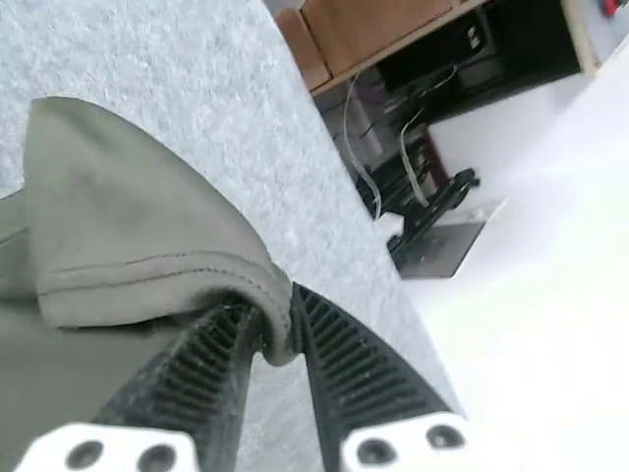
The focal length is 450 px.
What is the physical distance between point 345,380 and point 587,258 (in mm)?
831

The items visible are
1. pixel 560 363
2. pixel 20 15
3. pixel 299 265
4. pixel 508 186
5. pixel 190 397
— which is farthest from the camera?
pixel 508 186

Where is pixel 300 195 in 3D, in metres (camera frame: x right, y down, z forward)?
(-0.008, -0.035, 0.452)

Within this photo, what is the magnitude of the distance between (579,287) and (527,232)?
220mm

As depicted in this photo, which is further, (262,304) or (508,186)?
(508,186)

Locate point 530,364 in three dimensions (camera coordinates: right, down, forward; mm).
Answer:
(324, 197, 655)

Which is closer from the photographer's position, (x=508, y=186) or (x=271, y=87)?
(x=271, y=87)

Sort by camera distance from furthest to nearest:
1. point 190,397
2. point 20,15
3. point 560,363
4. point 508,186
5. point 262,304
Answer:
point 508,186 → point 560,363 → point 20,15 → point 262,304 → point 190,397

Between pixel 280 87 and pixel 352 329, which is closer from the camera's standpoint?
pixel 352 329

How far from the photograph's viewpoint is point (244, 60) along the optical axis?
0.435 metres

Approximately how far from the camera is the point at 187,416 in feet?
0.279

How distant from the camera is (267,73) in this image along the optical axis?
451mm

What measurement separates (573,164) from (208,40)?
963 millimetres

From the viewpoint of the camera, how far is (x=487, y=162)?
1.237 meters

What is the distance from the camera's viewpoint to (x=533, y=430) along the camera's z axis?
0.580 m

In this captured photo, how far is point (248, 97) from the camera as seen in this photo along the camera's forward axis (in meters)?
0.432

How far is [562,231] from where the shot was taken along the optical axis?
2.869ft

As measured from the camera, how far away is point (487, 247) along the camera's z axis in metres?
0.962

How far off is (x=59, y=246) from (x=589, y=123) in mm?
1197

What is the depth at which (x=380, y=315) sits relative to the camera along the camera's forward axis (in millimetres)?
495

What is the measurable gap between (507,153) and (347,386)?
1.241 m

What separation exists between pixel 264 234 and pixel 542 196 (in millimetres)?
835

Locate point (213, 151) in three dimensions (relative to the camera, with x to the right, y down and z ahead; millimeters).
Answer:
(-85, -69, 399)
